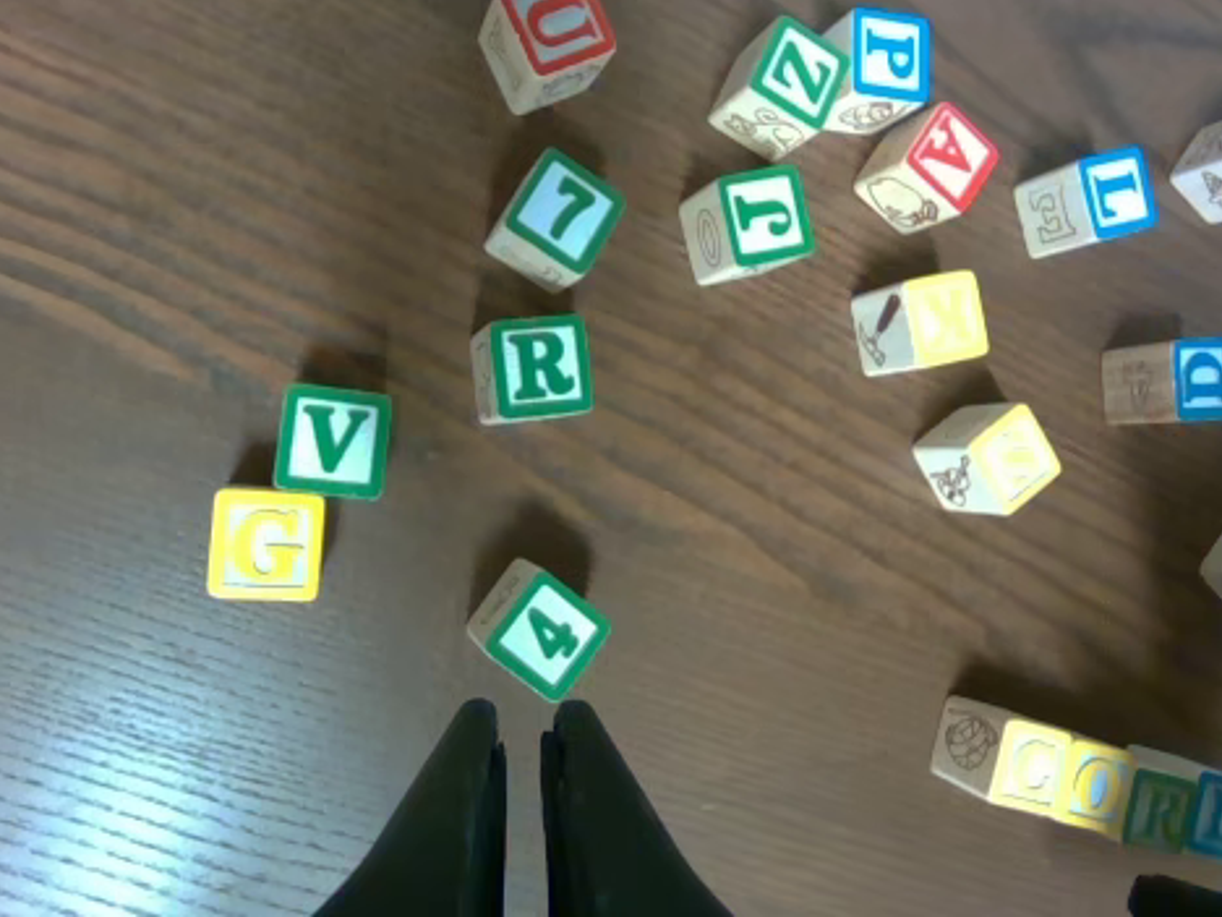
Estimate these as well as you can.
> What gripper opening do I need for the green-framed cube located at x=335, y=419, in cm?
3.0 cm
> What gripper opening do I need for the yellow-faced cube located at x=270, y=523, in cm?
3.0 cm
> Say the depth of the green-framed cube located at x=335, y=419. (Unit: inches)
9.5 in
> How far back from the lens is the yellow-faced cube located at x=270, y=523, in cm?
23.7 cm
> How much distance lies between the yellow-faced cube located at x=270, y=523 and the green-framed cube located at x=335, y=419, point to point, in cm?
3.4 cm
